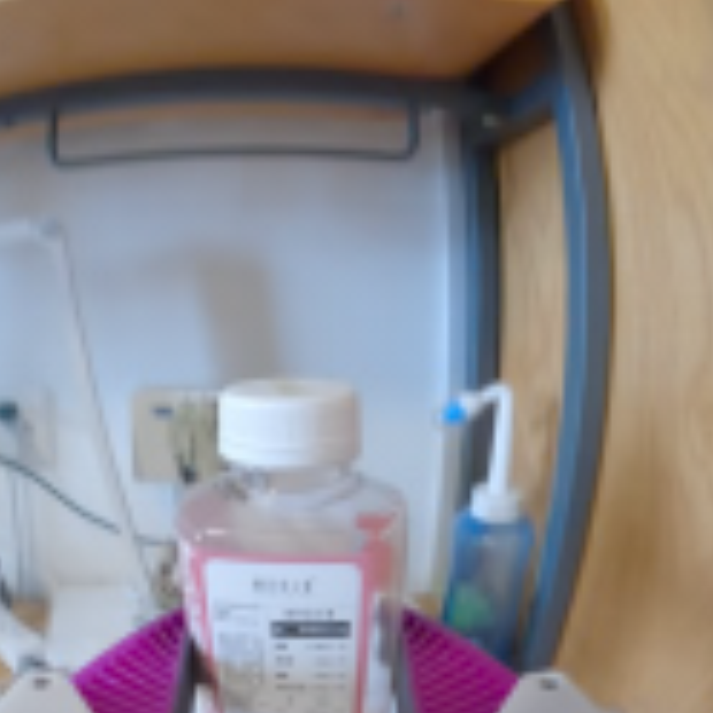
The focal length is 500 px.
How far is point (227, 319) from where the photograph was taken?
0.466 m

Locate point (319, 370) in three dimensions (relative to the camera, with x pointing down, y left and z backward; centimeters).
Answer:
(1.3, 3.6, -48.9)

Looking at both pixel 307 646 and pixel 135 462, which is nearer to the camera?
pixel 307 646

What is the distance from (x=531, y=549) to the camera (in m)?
0.383

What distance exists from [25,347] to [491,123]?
483mm

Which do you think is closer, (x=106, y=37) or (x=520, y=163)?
(x=106, y=37)

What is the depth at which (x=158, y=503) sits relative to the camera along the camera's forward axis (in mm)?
446

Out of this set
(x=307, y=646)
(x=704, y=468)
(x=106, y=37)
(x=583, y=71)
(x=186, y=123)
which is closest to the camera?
(x=307, y=646)

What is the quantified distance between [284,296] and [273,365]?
67mm

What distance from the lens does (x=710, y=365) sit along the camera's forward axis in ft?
0.750

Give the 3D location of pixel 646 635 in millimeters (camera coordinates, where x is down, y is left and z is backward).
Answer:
(172, -200, -249)

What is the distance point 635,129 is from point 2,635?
642 mm

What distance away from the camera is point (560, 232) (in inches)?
14.61

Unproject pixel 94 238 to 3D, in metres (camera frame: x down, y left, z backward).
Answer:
(-0.120, 0.247, -0.431)

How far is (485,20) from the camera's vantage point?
25.9 cm

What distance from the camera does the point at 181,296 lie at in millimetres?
455

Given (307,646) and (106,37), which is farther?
(106,37)

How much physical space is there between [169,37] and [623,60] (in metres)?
0.306

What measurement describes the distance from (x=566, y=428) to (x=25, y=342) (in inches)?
19.02

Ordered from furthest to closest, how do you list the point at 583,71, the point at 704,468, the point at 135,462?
the point at 135,462 > the point at 583,71 > the point at 704,468

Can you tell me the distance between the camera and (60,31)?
22.8 cm

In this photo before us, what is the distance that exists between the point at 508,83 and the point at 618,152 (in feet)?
0.419

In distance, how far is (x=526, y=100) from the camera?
13.62 inches
